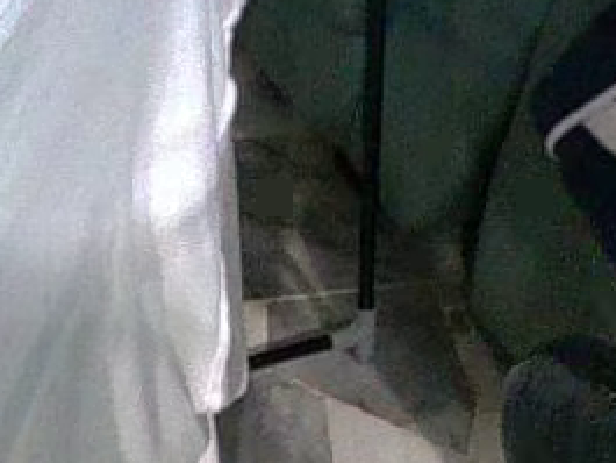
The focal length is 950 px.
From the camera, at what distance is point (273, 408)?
0.975m

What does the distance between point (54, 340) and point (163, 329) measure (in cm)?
13.2

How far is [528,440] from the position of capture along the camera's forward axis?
0.100 m

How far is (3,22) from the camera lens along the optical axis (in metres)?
0.213

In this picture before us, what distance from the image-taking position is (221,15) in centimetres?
42.0

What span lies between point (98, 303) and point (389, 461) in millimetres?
681

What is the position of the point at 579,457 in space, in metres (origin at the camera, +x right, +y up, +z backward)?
(0.024, -0.021, -0.089)

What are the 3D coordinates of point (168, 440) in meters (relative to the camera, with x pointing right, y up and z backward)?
(-0.068, -0.102, -0.450)

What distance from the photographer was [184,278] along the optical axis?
42.5cm

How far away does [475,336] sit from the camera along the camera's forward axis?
111.2cm

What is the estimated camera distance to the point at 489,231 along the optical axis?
1.035 meters

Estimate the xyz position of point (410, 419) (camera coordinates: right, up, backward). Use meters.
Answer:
(0.105, -0.199, -1.007)

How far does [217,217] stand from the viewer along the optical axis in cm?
43.3

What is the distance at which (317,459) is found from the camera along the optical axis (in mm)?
944
